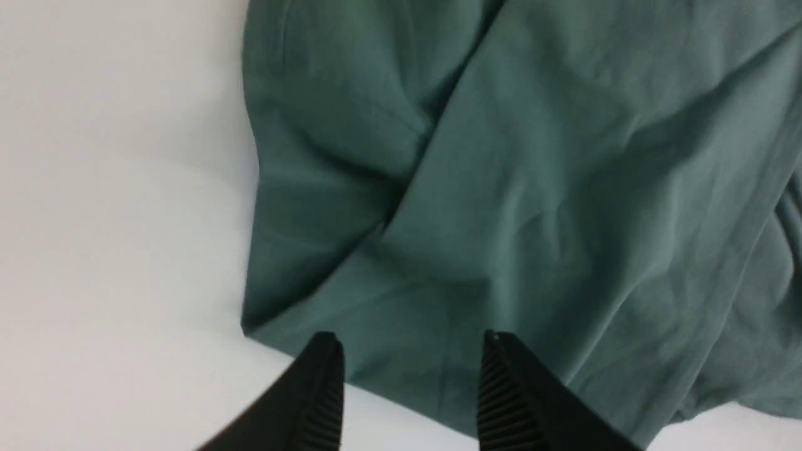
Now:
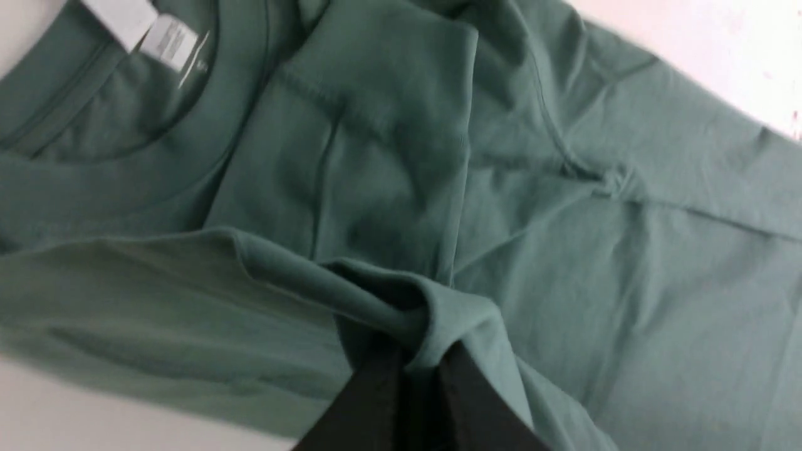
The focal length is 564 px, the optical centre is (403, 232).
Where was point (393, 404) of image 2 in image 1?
on the gripper
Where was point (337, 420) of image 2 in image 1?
on the gripper
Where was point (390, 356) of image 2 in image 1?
on the gripper
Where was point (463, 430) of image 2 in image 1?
on the gripper
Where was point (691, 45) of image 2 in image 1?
out of view
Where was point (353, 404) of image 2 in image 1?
on the gripper
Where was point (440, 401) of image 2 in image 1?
on the gripper
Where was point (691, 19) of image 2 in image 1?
out of view
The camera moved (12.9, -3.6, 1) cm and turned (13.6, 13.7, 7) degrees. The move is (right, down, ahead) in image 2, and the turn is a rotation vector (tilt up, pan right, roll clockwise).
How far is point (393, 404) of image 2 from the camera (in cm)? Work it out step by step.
In image 1: it moves with the camera, so can't triangulate
Depth ~ 8.6 cm
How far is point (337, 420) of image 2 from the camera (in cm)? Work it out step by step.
In image 1: it moves with the camera, so can't triangulate
Depth ~ 8.1 cm
